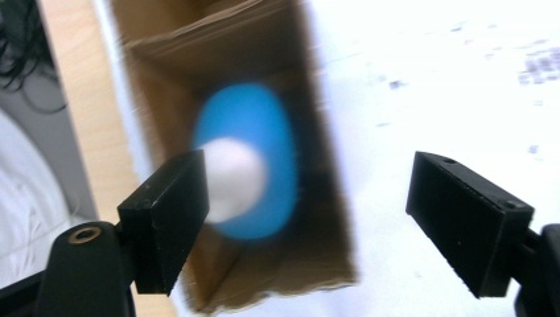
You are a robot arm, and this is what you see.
depth to the box @ <218, 53>: 18.7 cm.
Distance (the box @ <218, 53>, the spot at pixel <379, 263>): 25.5 cm.
the spot at pixel <29, 260> depth estimate: 105.5 cm.
sensor-to-spot at pixel <433, 293> distance: 29.1 cm.
3D dist the spot at pixel <525, 73> to the spot at pixel <105, 171>: 47.2 cm.
camera range to the spot at pixel <525, 73>: 26.6 cm.
